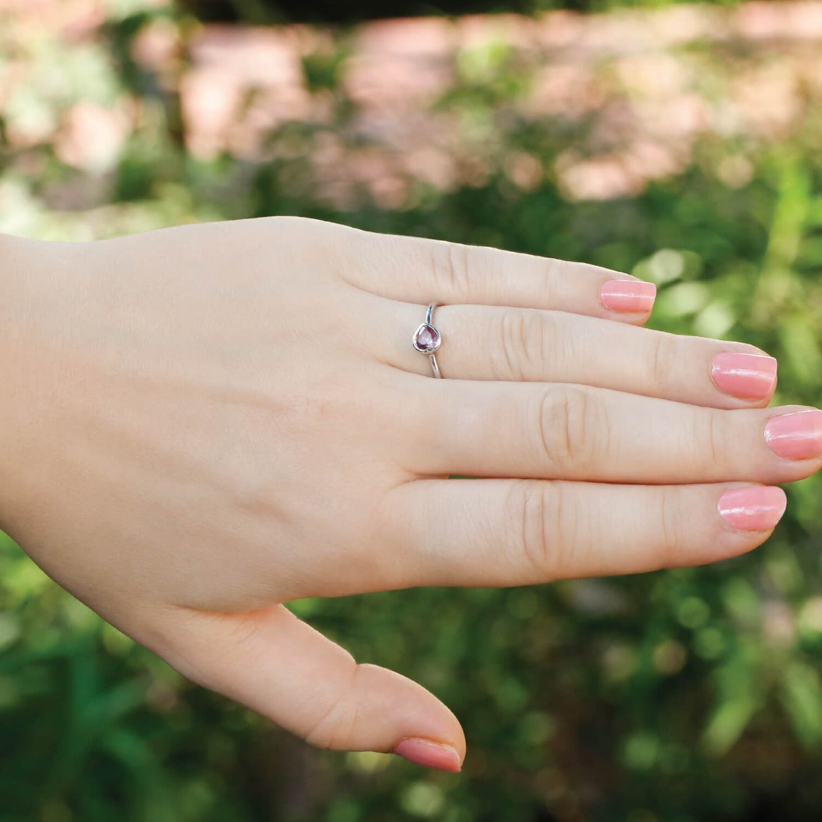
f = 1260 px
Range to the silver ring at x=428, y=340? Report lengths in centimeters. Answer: 25.1 centimeters
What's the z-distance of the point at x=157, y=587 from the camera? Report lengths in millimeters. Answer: 241 millimeters
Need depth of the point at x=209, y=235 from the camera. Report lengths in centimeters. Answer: 25.7 centimeters
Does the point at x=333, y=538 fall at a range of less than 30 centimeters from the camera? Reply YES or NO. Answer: YES
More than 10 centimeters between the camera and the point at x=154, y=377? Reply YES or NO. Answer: YES
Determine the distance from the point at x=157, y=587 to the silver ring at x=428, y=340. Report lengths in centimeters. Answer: 7.1 centimeters
